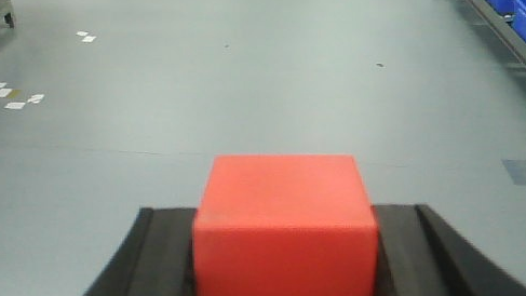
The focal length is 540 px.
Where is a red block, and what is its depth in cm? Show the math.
Pixel: (286, 231)
Endpoints: (194, 265), (375, 265)
Size in the image = 375 − 194 = 181 px
Physical size ≈ 3.3 cm
Depth = focal length × physical size / size in the image = 540 × 3.3 / 181 = 9.8 cm
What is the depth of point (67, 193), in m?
1.617
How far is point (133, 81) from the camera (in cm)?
221.3
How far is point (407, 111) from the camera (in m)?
2.013
